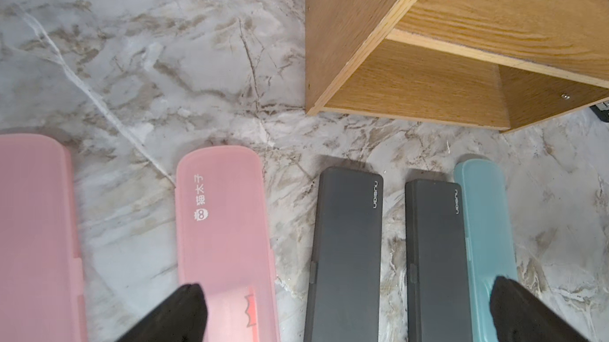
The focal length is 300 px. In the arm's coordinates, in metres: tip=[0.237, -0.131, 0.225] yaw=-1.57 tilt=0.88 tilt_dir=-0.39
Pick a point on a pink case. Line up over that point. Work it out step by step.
Pink case: at (225, 256)
Going straight down, the gripper lands at: (256, 258)
Gap right in the image ≈ -0.027 m
Gap up in the image ≈ 0.002 m
Image right, in the arm's axes = (cos(yaw), sin(yaw)) = (cos(-1.57), sin(-1.57)) = (0.001, -1.000)
Image up, in the arm's axes = (-sin(yaw), cos(yaw)) = (1.000, 0.001)
Move = gap right × image right + gap up × image up = -0.027 × (0.001, -1.000) + 0.002 × (1.000, 0.001) = (0.002, 0.027) m
New position = tip + move = (0.237, -0.131) + (0.002, 0.027) = (0.239, -0.104) m
Length of the move = √(0.002² + 0.027²) = 0.027 m
Lined up before the move (within 0.02 m)? 0.027 ≥ 0.02, so no
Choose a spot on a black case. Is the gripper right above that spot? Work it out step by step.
Black case: at (343, 300)
Going straight down, the gripper lands at: (256, 258)
Gap right in the image ≈ 0.080 m
Gap up in the image ≈ -0.036 m
Image right, in the arm's axes = (cos(yaw), sin(yaw)) = (cos(-1.57), sin(-1.57)) = (0.001, -1.000)
Image up, in the arm's axes = (-sin(yaw), cos(yaw)) = (1.000, 0.001)
Move = gap right × image right + gap up × image up = 0.080 × (0.001, -1.000) + (-0.036) × (1.000, 0.001) = (-0.036, -0.080) m
New position = tip + move = (0.237, -0.131) + (-0.036, -0.080) = (0.201, -0.211) m
Length of the move = √((-0.036)² + (-0.080)²) = 0.088 m
Lined up (within 0.02 m)? 0.088 ≥ 0.02, so no
